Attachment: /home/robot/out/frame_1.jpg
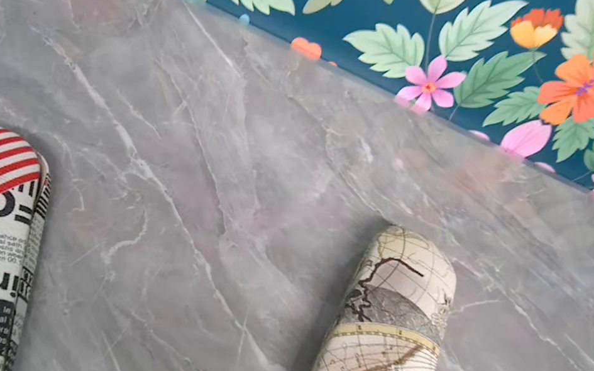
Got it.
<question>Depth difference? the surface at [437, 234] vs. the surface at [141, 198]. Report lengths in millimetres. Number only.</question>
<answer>98</answer>
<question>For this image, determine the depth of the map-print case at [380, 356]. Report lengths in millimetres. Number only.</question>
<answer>235</answer>
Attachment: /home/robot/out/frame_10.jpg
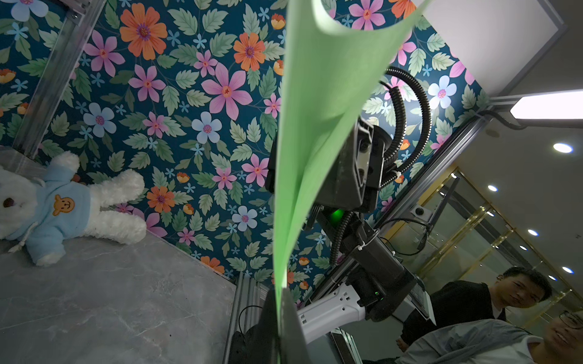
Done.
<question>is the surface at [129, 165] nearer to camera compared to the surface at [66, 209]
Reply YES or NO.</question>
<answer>NO</answer>
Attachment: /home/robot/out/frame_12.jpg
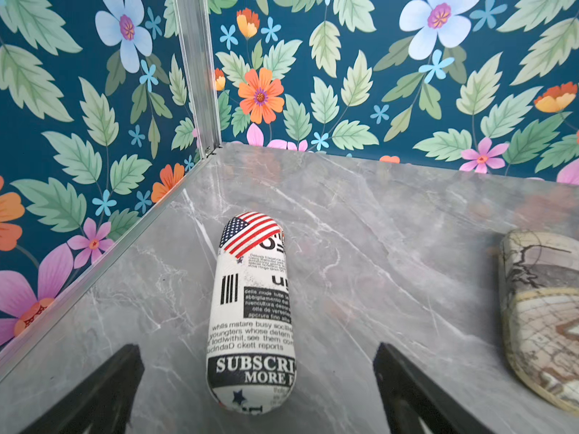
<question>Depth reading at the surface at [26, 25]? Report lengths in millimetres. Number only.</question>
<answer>191</answer>
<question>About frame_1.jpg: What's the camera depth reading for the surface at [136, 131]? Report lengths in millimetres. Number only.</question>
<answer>301</answer>
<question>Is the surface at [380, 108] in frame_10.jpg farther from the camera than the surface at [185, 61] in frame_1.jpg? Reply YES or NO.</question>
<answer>YES</answer>
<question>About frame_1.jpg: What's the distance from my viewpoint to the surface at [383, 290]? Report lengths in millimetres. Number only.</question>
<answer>263</answer>
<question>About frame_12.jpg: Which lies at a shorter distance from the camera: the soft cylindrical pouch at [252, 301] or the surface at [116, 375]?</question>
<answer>surface at [116, 375]</answer>
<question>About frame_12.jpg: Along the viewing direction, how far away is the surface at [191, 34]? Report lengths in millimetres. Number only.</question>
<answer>373</answer>
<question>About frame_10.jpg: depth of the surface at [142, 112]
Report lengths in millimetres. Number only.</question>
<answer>590</answer>
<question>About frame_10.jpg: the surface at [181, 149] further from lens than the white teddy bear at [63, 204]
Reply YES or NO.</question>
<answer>YES</answer>
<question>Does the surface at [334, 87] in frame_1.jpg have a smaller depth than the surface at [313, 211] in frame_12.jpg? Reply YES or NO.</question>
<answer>NO</answer>
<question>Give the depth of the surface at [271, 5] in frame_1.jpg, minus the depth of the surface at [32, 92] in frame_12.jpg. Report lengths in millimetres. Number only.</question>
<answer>209</answer>
